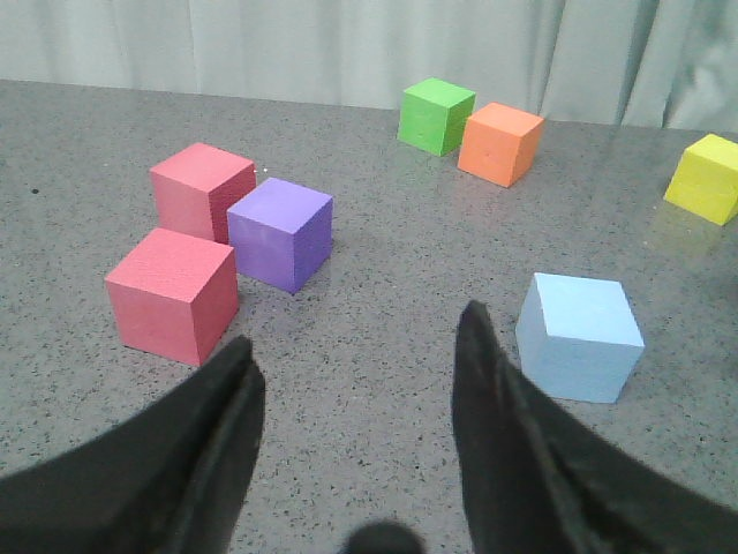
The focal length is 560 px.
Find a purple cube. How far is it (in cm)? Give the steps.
Pixel: (280, 222)
Edge pixels: (262, 281), (294, 183)
Size in pixels = sqrt((294 - 262)**2 + (281 - 183)**2) = 103 px
Actual size ~ 8.3 cm
Depth = focal length * actual size / size in pixels = 560 * 8.3 / 103 = 45.1 cm
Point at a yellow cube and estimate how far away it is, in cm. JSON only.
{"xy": [703, 187], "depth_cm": 56.5}
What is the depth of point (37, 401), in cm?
35.6
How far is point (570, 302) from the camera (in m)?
0.373
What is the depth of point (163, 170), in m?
0.464
